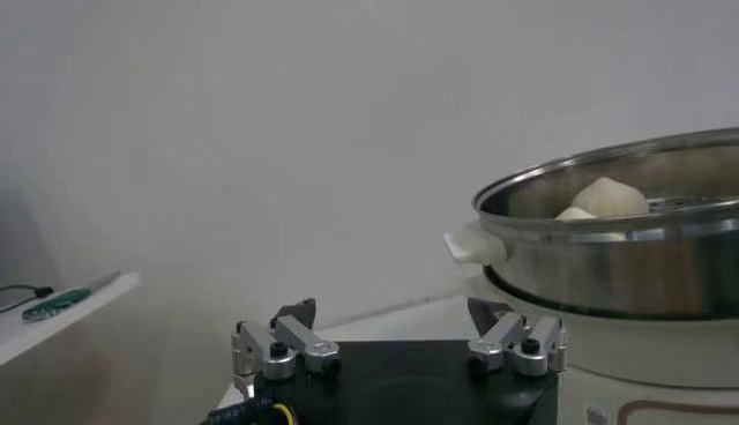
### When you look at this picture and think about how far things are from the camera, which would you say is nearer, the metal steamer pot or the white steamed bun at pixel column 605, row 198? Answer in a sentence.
In the depth comparison of the metal steamer pot and the white steamed bun at pixel column 605, row 198, the closer one is the metal steamer pot.

